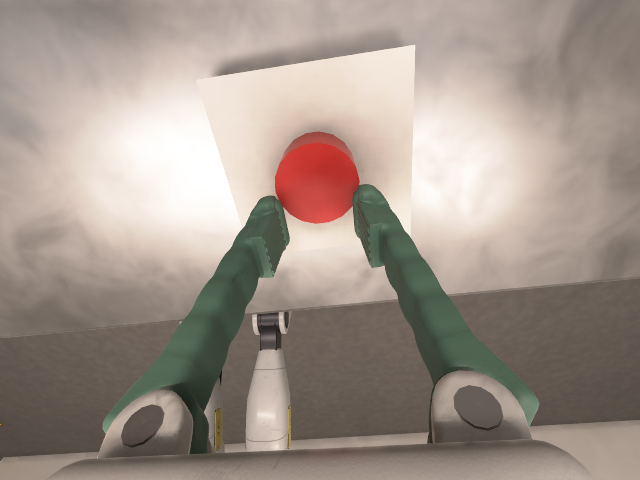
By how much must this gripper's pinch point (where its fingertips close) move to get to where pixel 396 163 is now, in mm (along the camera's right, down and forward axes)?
(49, -35, 13)

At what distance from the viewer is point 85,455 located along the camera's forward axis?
233.9 centimetres

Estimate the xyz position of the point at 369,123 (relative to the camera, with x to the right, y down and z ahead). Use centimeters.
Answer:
(2.9, -6.9, 17.7)

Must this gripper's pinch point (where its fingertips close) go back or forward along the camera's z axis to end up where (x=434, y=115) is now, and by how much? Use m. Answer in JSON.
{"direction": "forward", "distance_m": 0.021}

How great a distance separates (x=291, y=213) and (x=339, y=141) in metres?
0.051

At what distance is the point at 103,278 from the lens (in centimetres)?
27.2

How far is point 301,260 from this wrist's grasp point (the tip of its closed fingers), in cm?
9.1

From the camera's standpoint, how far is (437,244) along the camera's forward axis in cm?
25.0

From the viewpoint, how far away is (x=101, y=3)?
0.168m

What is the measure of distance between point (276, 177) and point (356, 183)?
45 millimetres

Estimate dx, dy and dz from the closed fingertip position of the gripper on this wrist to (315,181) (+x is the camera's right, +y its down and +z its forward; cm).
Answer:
(-0.2, -1.9, -1.0)

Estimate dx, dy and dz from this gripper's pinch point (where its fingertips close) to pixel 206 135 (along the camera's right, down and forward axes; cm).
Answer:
(-7.8, -5.8, 2.9)

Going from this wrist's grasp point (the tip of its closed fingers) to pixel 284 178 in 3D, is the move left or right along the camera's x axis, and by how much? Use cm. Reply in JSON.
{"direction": "left", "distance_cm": 2.0}

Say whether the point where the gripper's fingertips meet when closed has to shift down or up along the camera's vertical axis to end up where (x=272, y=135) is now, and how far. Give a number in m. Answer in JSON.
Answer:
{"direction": "up", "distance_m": 0.050}

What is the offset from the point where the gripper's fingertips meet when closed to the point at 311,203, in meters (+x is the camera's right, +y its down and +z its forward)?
(-0.005, -0.007, -0.003)

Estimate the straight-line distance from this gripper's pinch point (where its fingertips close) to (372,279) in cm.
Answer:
11.6

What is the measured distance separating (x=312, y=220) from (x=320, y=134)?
0.050 meters

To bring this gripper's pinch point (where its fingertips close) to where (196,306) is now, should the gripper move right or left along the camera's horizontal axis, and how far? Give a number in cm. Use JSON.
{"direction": "left", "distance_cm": 4.5}

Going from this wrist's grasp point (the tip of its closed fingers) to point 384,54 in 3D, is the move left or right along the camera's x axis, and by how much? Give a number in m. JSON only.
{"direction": "right", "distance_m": 0.034}

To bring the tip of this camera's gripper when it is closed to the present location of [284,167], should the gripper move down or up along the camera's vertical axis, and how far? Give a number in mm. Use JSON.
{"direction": "up", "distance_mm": 26}
